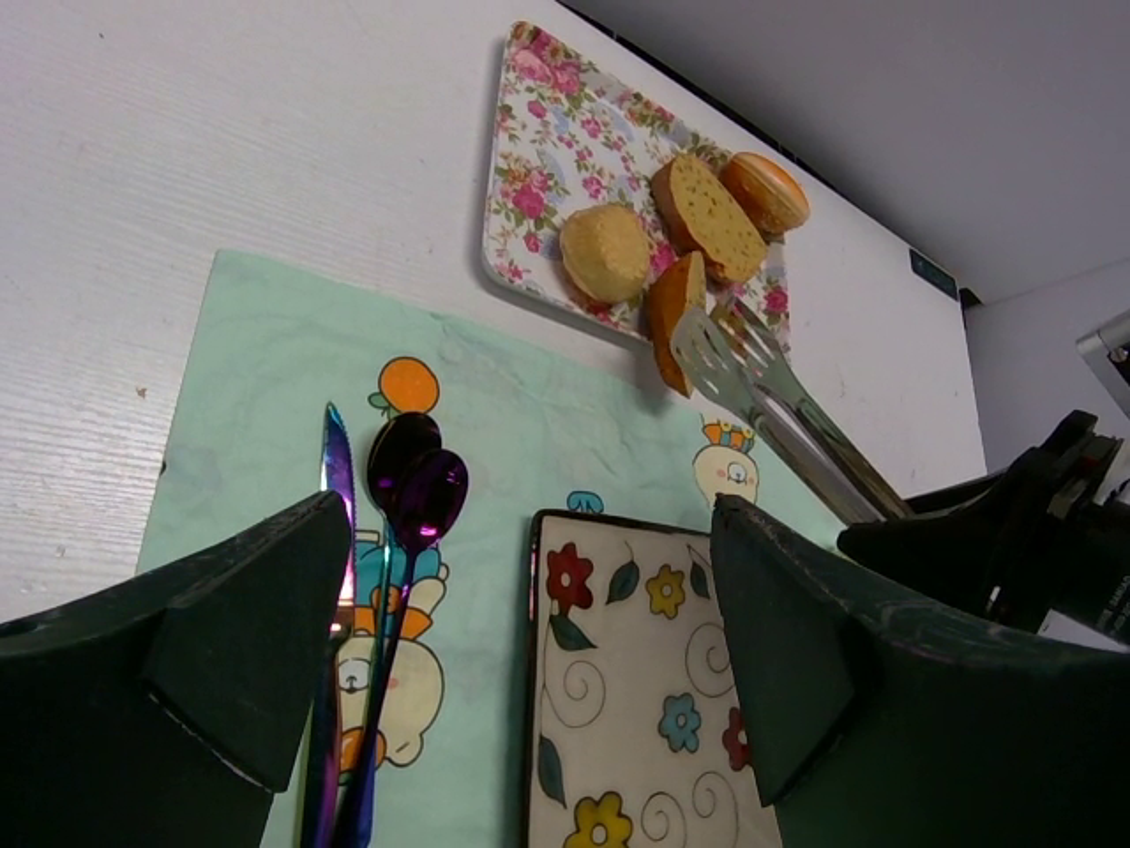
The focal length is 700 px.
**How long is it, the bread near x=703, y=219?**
11.0 cm

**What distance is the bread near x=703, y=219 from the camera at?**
53.9 cm

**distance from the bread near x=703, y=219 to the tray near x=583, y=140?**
11.1 cm

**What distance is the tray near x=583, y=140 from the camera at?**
51.6 cm

